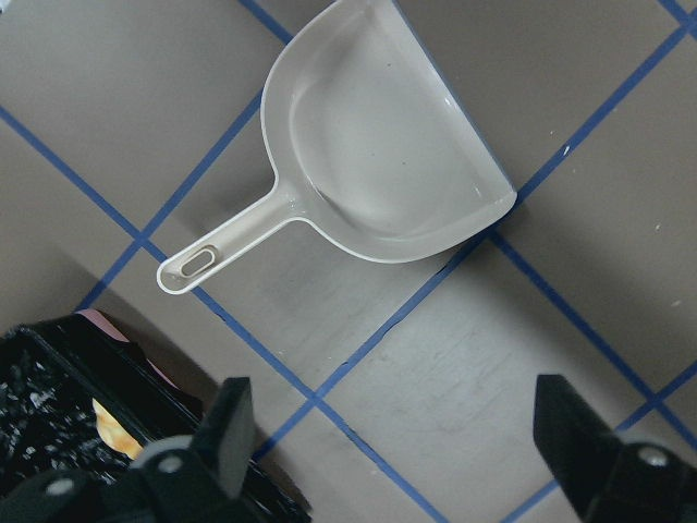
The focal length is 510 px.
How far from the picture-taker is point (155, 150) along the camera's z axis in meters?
0.49

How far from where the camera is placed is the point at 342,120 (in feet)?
1.53

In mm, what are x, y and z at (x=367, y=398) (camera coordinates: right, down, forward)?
(10, 139, 514)

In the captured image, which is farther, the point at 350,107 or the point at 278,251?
the point at 278,251

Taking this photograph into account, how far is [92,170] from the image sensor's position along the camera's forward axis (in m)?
0.49

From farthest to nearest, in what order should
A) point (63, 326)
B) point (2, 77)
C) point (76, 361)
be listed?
point (2, 77) → point (63, 326) → point (76, 361)

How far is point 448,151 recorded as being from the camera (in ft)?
1.52

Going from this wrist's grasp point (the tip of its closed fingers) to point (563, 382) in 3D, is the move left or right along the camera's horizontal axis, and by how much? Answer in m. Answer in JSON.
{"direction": "right", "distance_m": 0.043}

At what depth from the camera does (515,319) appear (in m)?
0.49

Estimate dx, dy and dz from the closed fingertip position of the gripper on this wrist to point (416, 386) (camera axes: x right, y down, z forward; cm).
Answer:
(4.8, 8.7, 34.9)

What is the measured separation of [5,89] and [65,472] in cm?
52.2

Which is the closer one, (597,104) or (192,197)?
(597,104)

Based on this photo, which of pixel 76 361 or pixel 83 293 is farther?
pixel 83 293

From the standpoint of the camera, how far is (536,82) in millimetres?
452

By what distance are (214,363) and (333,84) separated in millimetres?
298

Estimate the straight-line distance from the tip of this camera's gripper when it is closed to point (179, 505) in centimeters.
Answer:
8.7

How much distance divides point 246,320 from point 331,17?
11.55 inches

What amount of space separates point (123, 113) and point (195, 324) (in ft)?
0.70

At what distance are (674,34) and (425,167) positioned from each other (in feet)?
0.79

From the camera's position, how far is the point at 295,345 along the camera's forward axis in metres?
0.51

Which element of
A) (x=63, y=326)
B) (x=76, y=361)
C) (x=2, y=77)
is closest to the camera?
(x=76, y=361)

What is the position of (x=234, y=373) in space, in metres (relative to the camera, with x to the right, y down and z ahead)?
(-0.125, 0.115, 0.519)

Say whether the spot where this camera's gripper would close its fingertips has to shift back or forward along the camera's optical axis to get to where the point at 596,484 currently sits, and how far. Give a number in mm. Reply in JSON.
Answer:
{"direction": "back", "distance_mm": 51}

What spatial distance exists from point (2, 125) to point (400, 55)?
38.8 cm

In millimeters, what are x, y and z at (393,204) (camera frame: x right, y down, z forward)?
(34, -52, 476)

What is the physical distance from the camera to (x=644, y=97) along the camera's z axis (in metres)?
0.45

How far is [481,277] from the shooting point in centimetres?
48.5
